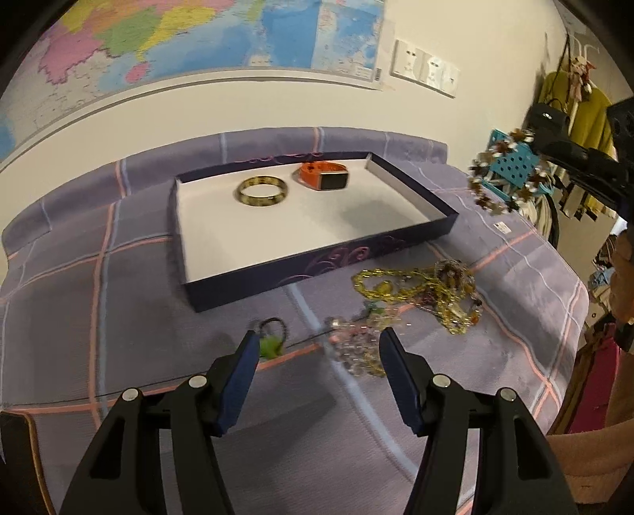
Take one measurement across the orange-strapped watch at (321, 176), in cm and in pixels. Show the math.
True span: about 6.6 cm
Endpoints: (297, 176), (348, 176)
Span in pixels = 348 - 297 = 51 px
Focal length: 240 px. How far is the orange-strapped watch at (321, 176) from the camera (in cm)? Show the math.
Distance = focal length * true span / span in pixels = 240 * 6.6 / 51 = 31.1 cm
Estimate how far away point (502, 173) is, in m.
0.666
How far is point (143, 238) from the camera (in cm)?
20.1
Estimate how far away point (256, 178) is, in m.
0.286
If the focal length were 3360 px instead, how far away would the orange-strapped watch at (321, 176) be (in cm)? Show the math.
Distance = focal length * true span / span in pixels = 3360 * 6.6 / 51 = 434.8 cm
